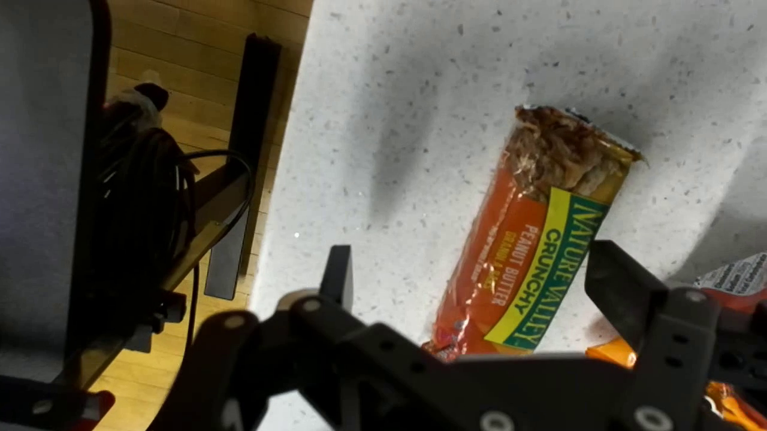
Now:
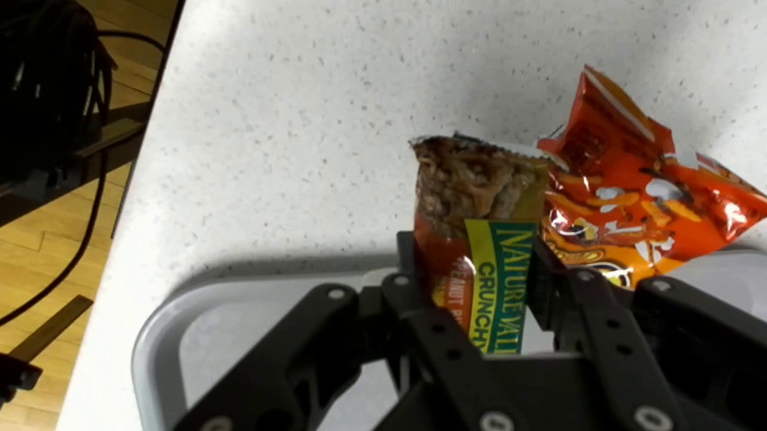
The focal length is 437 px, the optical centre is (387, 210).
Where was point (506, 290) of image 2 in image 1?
moved
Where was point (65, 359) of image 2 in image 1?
hidden
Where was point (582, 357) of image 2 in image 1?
on the gripper
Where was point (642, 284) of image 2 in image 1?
on the gripper
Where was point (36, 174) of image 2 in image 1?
[141, 328]
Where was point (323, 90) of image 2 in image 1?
[430, 253]
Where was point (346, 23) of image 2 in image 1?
[450, 180]
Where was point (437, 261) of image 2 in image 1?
moved
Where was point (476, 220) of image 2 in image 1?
moved
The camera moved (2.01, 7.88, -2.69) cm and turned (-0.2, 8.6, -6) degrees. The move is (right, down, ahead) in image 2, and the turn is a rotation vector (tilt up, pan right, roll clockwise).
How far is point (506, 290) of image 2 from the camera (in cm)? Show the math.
In image 1: it moved, so can't triangulate
Estimated depth ≈ 14.9 cm
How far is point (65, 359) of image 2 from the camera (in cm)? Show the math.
In image 1: hidden, so can't triangulate
Estimated depth ≈ 119.7 cm
